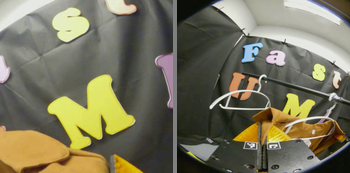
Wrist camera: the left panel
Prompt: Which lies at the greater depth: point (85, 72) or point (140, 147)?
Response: Point (85, 72).

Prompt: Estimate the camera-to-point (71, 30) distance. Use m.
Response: Roughly 0.798 m.

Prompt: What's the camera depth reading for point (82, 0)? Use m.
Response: Roughly 0.858 m.

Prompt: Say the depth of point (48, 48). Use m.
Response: Roughly 0.799 m.

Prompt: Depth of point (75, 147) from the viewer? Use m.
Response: Roughly 0.641 m.

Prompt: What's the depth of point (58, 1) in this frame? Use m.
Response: Roughly 0.894 m.

